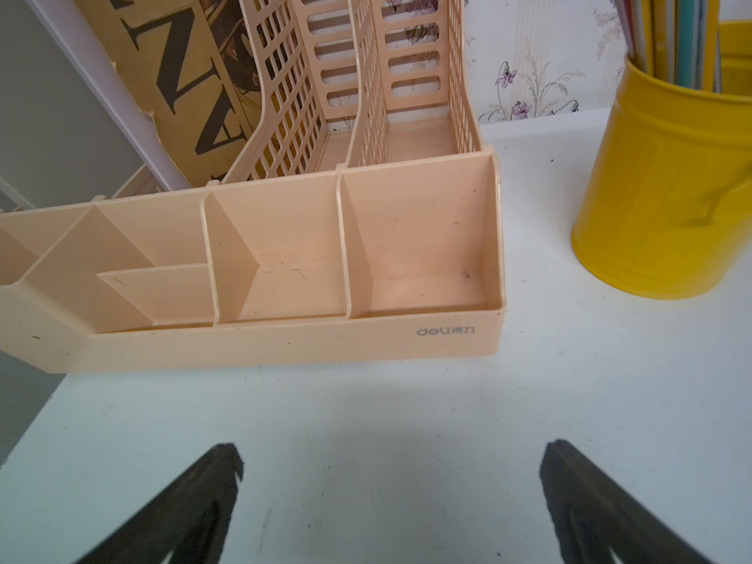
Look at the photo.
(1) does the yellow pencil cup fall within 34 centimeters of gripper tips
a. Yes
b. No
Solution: a. Yes
